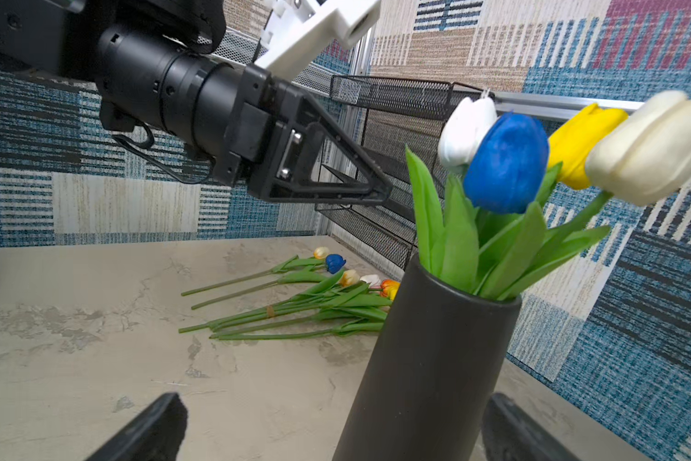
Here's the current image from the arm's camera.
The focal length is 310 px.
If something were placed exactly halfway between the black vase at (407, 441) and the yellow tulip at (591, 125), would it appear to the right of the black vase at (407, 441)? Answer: Yes
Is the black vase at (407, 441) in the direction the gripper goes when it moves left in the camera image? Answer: No
